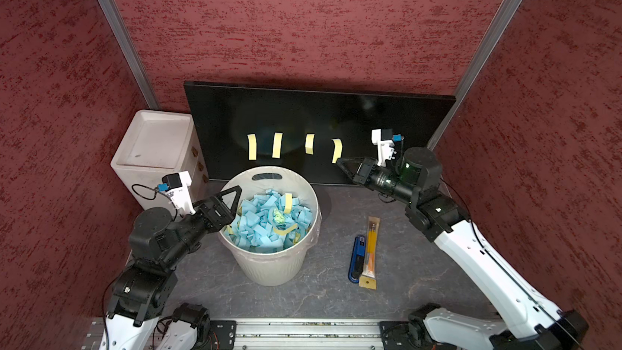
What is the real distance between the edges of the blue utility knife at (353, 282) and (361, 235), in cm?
15.0
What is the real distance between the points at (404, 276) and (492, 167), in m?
0.467
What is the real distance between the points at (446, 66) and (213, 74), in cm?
85.2
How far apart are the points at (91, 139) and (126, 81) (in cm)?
27.7
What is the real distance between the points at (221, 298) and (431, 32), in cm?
108.2
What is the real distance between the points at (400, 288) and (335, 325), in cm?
23.8
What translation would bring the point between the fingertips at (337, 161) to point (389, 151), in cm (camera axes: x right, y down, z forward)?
11.0, -2.1, -5.5
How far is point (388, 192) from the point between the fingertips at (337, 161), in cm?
14.9
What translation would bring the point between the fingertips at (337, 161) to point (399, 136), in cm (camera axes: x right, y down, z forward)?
12.8, -5.4, -6.3
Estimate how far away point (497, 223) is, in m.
0.867
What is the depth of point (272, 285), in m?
0.837
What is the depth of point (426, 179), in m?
0.499
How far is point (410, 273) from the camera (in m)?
0.875
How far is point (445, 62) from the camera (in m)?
0.963
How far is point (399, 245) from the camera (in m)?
0.932
